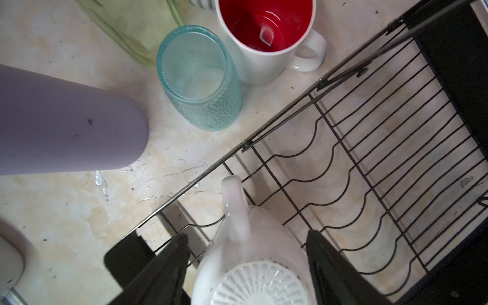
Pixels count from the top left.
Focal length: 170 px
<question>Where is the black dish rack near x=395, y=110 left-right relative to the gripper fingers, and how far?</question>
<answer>right by 186mm</answer>
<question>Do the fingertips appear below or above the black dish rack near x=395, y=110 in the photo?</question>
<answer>below</answer>
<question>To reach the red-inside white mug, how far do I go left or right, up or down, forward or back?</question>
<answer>right by 23mm, up by 119mm, forward by 177mm</answer>
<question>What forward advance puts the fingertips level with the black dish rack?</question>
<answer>151mm</answer>
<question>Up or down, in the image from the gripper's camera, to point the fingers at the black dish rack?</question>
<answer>up</answer>
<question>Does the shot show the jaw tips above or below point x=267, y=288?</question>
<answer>above</answer>
